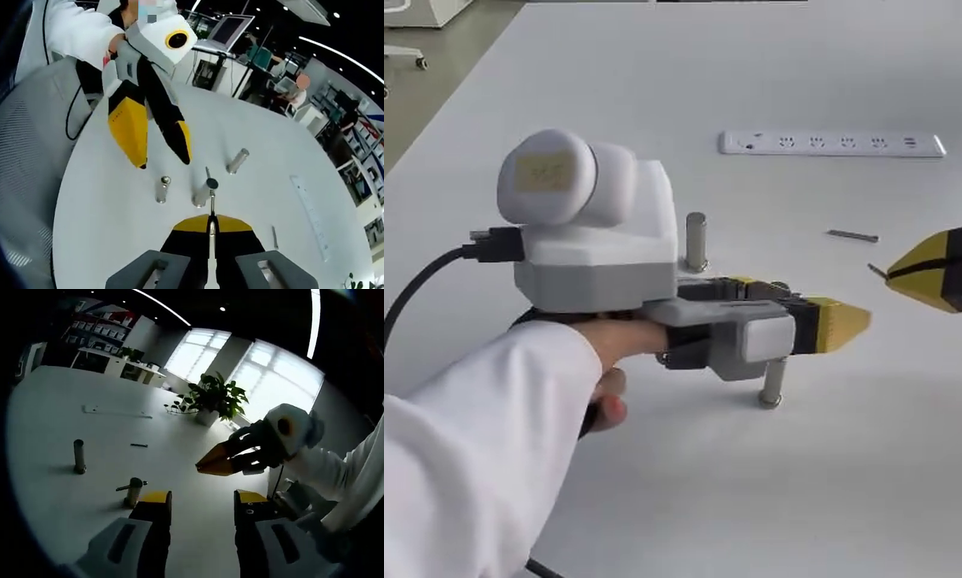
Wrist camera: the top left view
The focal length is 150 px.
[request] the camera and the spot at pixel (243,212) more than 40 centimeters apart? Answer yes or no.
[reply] No.
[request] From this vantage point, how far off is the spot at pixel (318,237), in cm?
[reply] 22.9 centimeters.
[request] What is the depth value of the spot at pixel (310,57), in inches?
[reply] 133.6 inches.
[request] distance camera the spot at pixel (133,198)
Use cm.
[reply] 21.4 centimeters.
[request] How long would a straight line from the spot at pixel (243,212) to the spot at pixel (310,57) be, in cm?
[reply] 614.6 centimeters.
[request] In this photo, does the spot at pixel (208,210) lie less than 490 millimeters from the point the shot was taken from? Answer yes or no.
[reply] Yes.
